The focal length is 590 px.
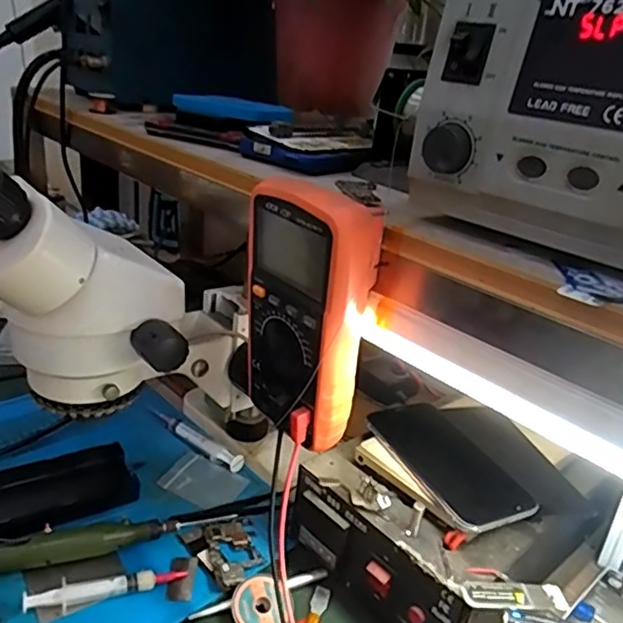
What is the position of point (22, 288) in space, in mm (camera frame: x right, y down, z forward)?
(-182, -15, 372)

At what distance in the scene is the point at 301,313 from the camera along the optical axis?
38.1 centimetres

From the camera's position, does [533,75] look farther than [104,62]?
No

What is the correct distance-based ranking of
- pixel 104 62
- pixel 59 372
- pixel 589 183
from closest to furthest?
pixel 589 183, pixel 59 372, pixel 104 62

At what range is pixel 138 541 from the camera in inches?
19.11

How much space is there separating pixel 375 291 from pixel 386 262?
2.2cm

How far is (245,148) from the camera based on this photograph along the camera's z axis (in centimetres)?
51.9

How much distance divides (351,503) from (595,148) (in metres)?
0.291

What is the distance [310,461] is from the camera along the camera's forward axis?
1.597ft

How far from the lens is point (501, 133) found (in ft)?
1.046

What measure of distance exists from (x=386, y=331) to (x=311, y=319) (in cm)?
5.4

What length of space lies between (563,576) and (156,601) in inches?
13.36

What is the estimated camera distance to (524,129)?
1.011 feet

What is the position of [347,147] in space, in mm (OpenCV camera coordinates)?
(32, -143, 515)

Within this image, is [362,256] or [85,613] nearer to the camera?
[362,256]

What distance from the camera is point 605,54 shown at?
0.281 meters

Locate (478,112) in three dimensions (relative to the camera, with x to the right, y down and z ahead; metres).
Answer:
(0.093, -0.110, 0.329)

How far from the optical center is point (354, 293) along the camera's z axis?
36.4cm

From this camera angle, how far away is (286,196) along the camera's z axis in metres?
0.366

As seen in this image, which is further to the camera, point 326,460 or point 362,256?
point 326,460

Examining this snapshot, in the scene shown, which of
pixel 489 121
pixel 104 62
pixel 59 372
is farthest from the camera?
pixel 104 62

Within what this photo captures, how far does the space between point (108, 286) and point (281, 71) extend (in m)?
0.397

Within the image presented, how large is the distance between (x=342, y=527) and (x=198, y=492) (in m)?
0.173
